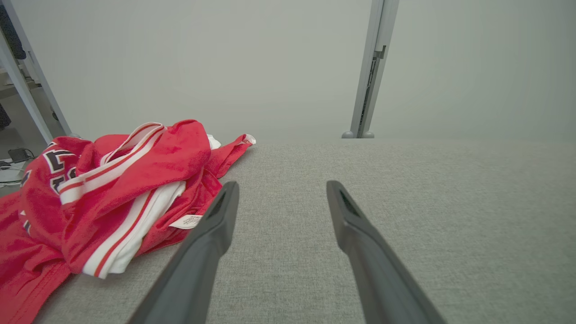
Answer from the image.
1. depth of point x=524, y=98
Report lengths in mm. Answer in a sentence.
The distance between the lens and point x=524, y=98 is 704 millimeters.
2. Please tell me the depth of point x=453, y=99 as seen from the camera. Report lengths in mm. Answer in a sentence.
Measured from the camera, point x=453, y=99 is 703 millimeters away.
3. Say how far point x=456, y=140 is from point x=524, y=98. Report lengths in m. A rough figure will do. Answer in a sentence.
Measured in 3D, the distance from point x=456, y=140 to point x=524, y=98 is 0.58 meters.
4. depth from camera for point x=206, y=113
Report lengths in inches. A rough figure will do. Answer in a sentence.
In camera coordinates, point x=206, y=113 has a depth of 28 inches.
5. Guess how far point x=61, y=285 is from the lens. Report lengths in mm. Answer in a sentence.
Relative to the camera, point x=61, y=285 sits at a depth of 178 millimeters.
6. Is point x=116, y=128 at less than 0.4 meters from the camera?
no
